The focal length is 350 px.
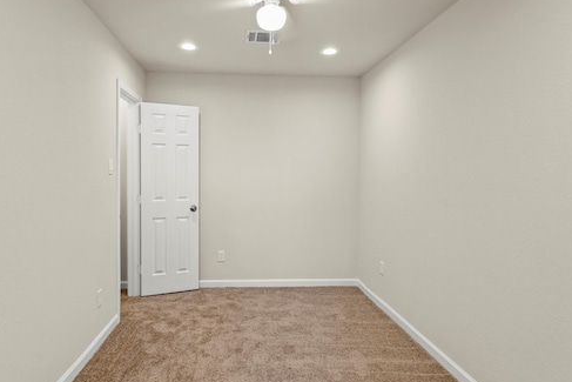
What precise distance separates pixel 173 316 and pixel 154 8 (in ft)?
8.51

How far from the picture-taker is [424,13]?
8.08ft

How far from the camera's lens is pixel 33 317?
173 cm

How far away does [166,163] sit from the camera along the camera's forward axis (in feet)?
12.1

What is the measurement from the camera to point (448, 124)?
8.08 ft

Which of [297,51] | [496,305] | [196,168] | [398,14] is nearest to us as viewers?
[496,305]

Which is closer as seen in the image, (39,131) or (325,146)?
(39,131)

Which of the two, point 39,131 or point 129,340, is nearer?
point 39,131

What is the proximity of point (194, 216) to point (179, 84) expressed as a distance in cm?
154

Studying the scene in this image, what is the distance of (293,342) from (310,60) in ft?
8.52

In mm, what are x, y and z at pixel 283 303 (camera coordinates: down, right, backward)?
(1142, -36, -3619)

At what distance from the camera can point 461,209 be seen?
7.73 ft

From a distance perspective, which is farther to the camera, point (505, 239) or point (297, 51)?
point (297, 51)

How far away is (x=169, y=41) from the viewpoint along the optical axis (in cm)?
289

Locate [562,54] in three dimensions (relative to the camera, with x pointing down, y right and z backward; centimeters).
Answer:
(-62, 123, -163)

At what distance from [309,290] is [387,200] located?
1.40m

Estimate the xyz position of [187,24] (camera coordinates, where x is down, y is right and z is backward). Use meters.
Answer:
(-1.28, -0.76, -2.53)

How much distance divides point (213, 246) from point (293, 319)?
1331mm

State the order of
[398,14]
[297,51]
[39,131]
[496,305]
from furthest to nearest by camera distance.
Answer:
[297,51], [398,14], [496,305], [39,131]

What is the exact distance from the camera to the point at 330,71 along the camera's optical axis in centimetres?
387

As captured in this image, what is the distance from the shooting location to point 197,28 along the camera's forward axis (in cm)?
262

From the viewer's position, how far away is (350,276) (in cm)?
430

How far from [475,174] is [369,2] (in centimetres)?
130
